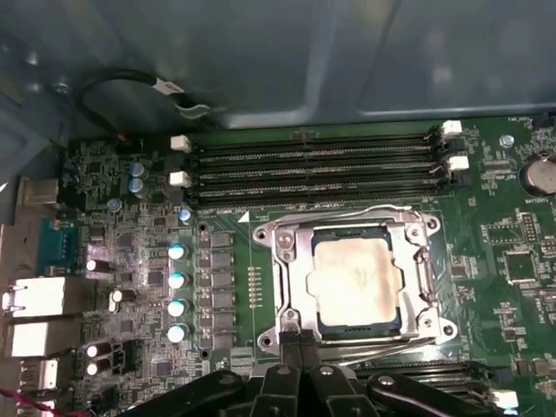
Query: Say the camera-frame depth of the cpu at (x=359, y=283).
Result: Around 0.175 m.
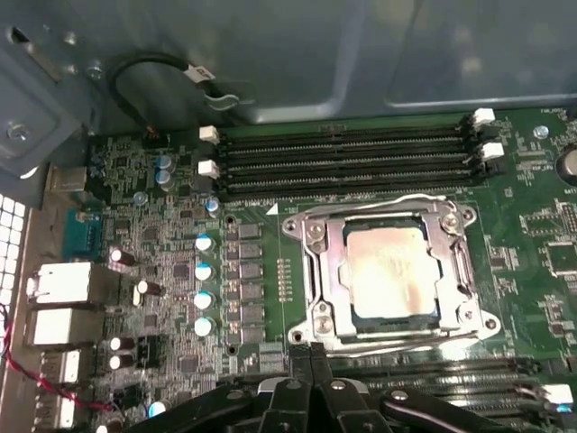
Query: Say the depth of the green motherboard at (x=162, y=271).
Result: Around 0.184 m.
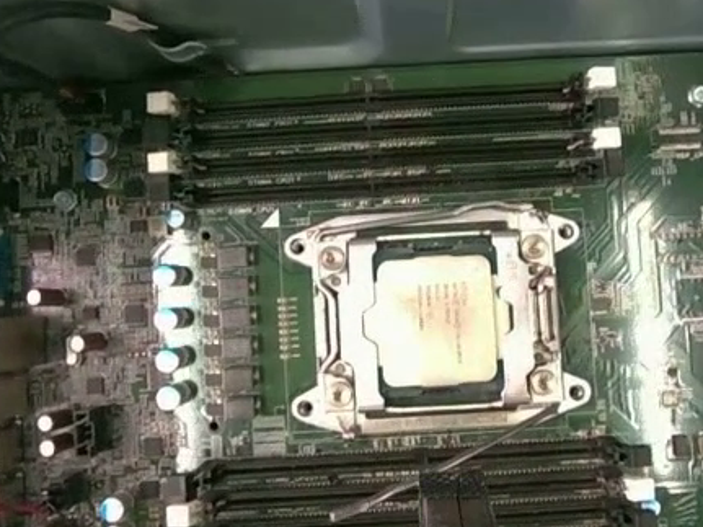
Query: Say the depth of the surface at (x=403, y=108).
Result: Around 0.226 m.
